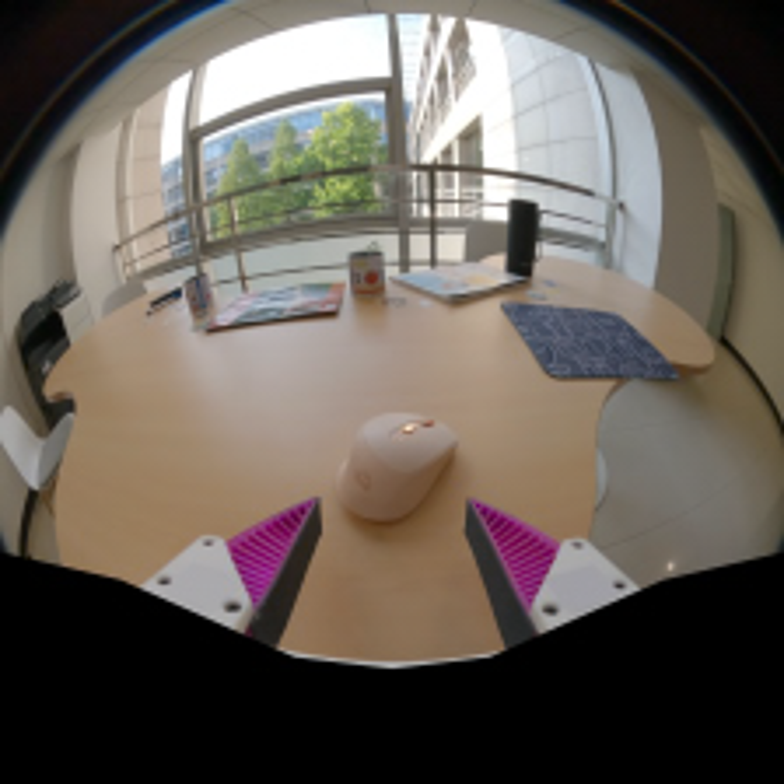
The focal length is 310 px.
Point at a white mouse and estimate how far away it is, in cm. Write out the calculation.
Location: (393, 460)
Edges: (354, 439), (429, 489)
Size in the image = √((429 - 354)² + (489 - 439)²) = 90 px
Real size ≈ 6.7 cm
Distance = focal length · real size / size in the image = 310 · 6.7 / 90 = 23.1 cm
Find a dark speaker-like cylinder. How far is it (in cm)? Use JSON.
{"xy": [523, 215], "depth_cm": 62.9}
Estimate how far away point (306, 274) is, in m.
1.926
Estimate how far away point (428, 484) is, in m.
0.219
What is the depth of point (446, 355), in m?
0.397
